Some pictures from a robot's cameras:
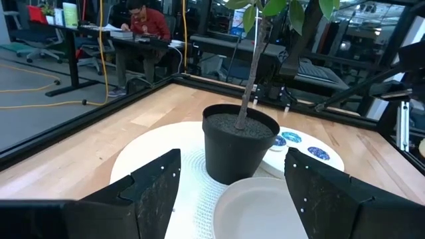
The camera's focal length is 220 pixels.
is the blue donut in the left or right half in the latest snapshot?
right
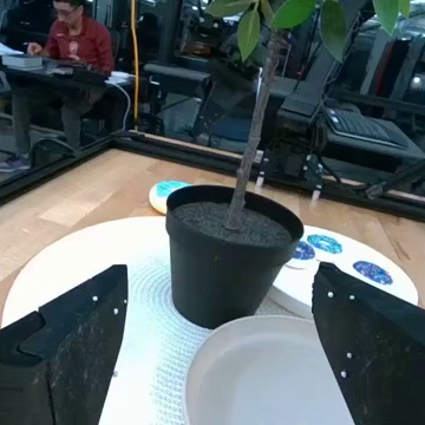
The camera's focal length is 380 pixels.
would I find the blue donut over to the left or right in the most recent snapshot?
right
